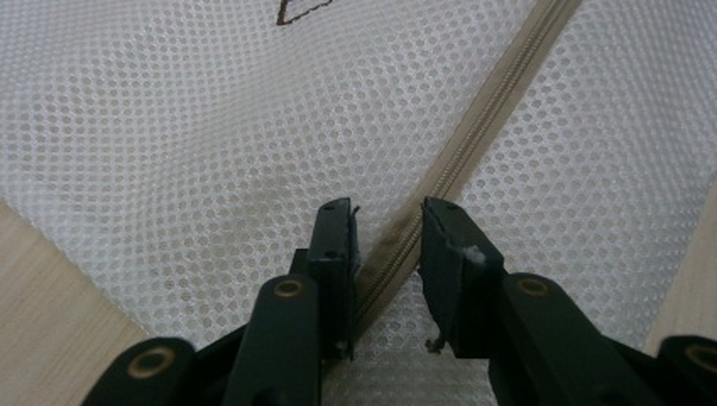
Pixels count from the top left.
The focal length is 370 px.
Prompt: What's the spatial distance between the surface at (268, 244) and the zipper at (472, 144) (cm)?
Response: 6.4

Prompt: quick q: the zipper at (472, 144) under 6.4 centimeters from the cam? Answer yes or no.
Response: no

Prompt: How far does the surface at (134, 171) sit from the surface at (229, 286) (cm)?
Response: 5.2

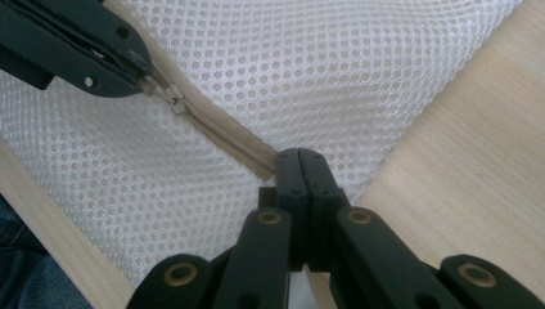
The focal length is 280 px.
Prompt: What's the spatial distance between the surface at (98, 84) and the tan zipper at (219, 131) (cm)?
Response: 4.3

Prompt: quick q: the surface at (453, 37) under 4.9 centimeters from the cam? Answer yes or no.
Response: no

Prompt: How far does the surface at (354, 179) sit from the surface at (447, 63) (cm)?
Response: 6.3

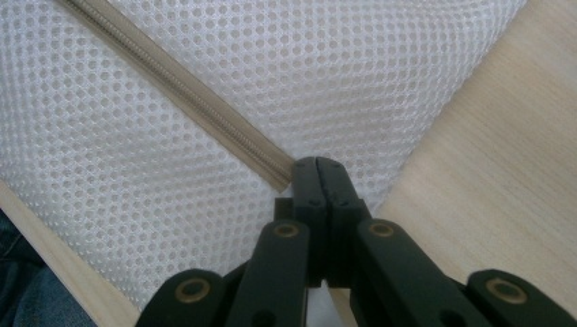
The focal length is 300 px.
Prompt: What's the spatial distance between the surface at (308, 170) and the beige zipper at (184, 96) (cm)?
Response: 6.0

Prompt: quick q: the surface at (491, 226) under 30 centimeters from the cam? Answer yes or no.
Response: yes

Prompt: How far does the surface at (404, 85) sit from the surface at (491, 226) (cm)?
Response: 6.2

